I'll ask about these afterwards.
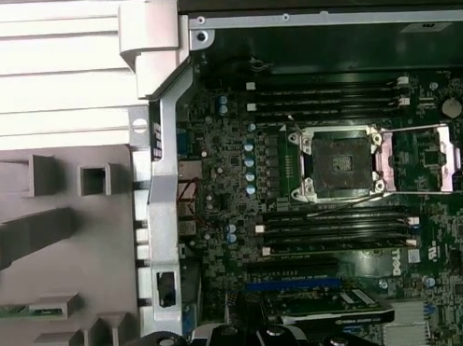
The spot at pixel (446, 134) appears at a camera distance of 32.0 cm.
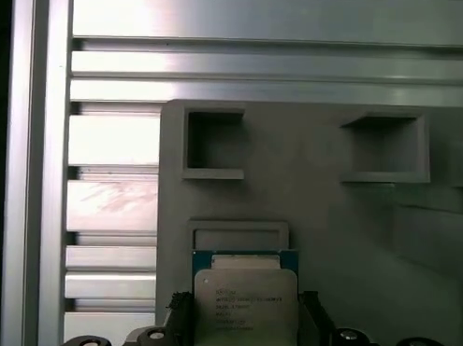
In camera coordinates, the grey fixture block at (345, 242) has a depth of 22.4 cm.
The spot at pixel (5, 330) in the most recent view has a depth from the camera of 21.8 cm.
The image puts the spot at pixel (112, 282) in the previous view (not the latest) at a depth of 37.1 cm.
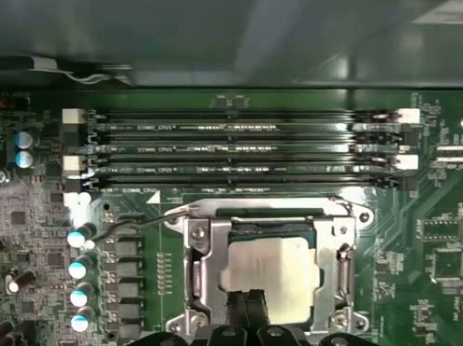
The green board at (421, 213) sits 18.9 cm from the camera.
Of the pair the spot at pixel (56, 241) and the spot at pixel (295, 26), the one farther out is the spot at pixel (56, 241).
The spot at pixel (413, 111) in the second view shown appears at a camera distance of 18.7 cm.
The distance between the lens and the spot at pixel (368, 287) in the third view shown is 19.2 cm.
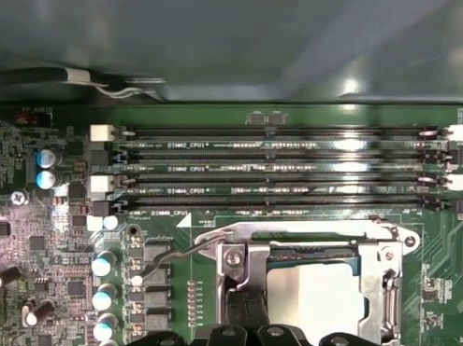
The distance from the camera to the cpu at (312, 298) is 16.6 cm.
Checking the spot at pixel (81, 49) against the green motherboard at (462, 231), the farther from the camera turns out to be the green motherboard at (462, 231).
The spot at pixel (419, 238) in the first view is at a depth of 37.2 cm.
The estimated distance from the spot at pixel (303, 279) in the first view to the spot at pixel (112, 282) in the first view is 19.1 cm.
